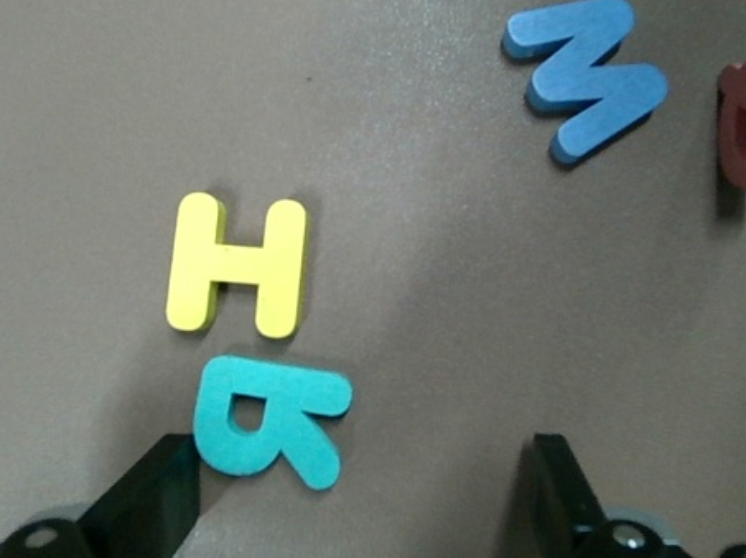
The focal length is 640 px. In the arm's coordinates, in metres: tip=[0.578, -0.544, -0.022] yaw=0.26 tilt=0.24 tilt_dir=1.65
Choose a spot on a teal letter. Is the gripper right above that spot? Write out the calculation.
Teal letter: at (267, 418)
Spot straight below the gripper: (365, 470)
Error right in the picture ≈ -0.022 m
Error up in the picture ≈ 0.016 m
Picture right, in the arm's axes = (cos(yaw), sin(yaw)) = (cos(0.26), sin(0.26)) = (0.966, 0.257)
Picture up, in the arm's axes = (-sin(yaw), cos(yaw)) = (-0.257, 0.966)
Move = error right × picture right + error up × picture up = -0.022 × (0.966, 0.257) + 0.016 × (-0.257, 0.966) = (-0.025, 0.010) m
New position = tip + move = (0.578, -0.544) + (-0.025, 0.010) = (0.553, -0.534) m
Distance to move = √((-0.025)² + 0.010²) = 0.027 m
Lined up (within 0.02 m)? 0.027 ≥ 0.02, so no
